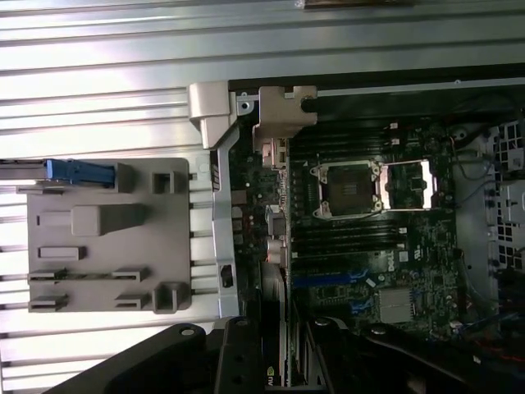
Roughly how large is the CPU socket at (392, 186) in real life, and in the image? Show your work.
True size ≈ 13.9 cm
Opposite edges: (318, 192), (435, 183)
Size in the image = √((435 - 318)² + (192 - 183)²) = 117 px
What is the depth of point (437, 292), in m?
0.43
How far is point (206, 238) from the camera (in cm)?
44.6
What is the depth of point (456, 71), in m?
0.28
